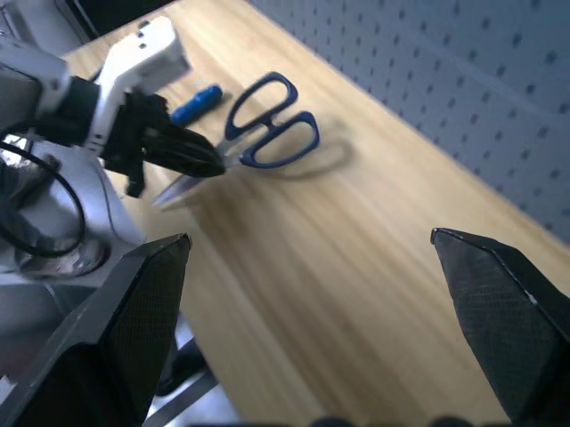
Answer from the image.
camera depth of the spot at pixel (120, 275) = 7 cm
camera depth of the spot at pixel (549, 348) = 6 cm
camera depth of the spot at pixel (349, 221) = 29 cm
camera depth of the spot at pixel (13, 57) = 22 cm
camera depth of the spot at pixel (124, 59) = 25 cm
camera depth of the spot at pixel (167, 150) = 28 cm
